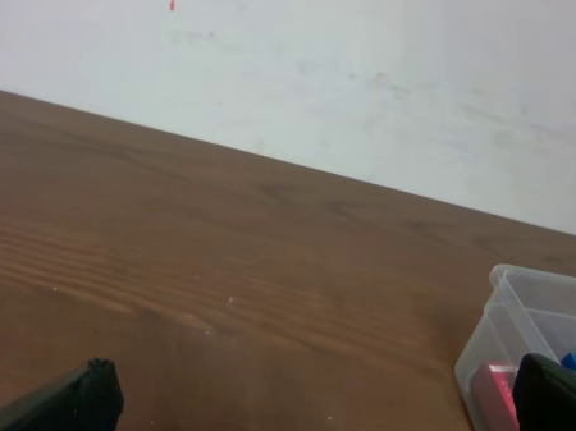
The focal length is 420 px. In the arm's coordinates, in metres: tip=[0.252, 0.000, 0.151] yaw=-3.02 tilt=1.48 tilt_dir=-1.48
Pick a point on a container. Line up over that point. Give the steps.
Container: pixel (556, 315)
Going straight down, the gripper lands: below the image
Gap right in the image: about 0.229 m
Gap up in the image: about 0.181 m
Image right, in the arm's axes = (cos(yaw), sin(yaw)) = (cos(-3.02), sin(-3.02)) = (-0.993, -0.121)
Image up, in the arm's axes = (-sin(yaw), cos(yaw)) = (0.121, -0.993)
Move = gap right * image right + gap up * image up = 0.229 * (-0.993, -0.121) + 0.181 * (0.121, -0.993) = (-0.205, -0.207) m
Target = tip + move = (0.252, 0.000) + (-0.205, -0.207) = (0.047, -0.207) m
Length of the move = sqrt((-0.205)^2 + (-0.207)^2) = 0.291 m
Lined up to begin with (within 0.02 m)? 0.291 >= 0.02, so no
